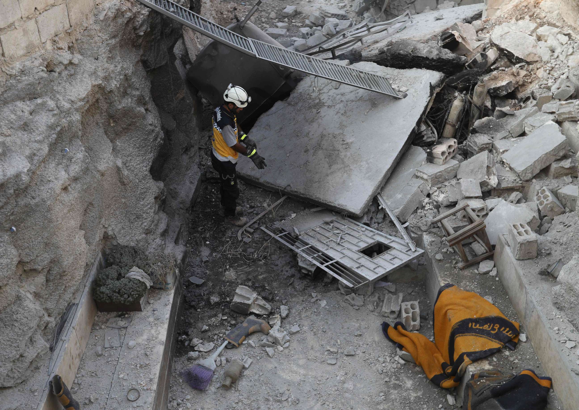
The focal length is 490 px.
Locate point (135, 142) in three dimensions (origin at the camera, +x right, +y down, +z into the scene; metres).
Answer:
(-1.62, -0.66, 5.21)

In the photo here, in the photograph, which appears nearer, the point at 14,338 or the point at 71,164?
the point at 14,338

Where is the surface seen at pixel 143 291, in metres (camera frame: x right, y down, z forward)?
(-1.35, 0.80, 4.57)

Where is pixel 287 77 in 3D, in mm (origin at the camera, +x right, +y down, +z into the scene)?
(-37, -2004, 7785)

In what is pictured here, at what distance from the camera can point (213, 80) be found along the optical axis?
743 cm

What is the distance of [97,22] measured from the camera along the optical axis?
462 centimetres

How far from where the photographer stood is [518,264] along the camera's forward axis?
4.43 m

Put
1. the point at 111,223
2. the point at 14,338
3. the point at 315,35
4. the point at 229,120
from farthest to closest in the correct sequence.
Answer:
the point at 315,35 > the point at 229,120 > the point at 111,223 > the point at 14,338

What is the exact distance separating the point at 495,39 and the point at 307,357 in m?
5.60

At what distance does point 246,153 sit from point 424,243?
7.86ft

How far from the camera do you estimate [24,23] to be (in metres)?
3.68

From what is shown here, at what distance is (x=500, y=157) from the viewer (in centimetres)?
595

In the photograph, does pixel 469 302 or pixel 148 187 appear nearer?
pixel 469 302

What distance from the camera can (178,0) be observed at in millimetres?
6535

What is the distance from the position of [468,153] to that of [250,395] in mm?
4088

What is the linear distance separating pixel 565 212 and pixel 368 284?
210 centimetres

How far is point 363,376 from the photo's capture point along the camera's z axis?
4.65 m

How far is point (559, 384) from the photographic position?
11.8 feet

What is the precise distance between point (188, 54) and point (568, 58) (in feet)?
18.3

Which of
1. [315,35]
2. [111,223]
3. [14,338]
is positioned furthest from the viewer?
[315,35]

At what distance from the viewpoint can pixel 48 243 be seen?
148 inches

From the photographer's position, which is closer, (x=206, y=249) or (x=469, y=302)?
(x=469, y=302)

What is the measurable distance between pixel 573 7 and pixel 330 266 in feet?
17.1
